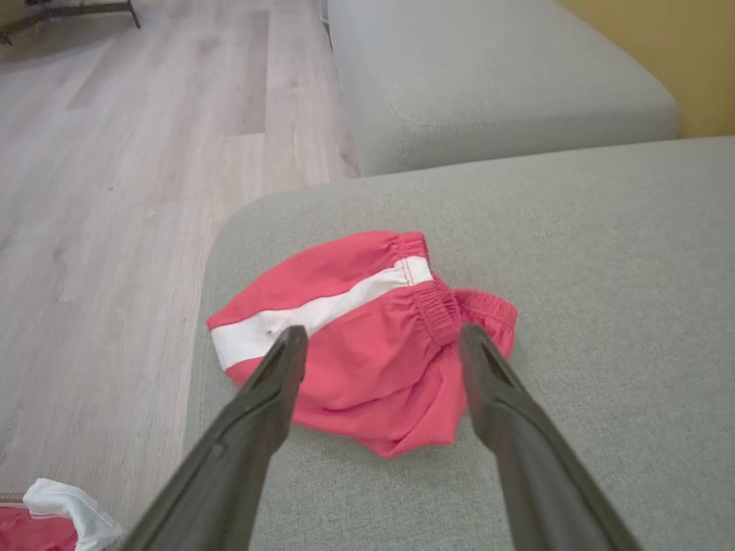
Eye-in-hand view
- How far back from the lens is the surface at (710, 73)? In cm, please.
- 62.3 cm
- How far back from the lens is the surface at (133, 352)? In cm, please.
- 77.3 cm
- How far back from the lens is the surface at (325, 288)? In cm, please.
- 31.9 cm
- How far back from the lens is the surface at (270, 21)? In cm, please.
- 187.6 cm
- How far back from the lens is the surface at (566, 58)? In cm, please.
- 76.1 cm
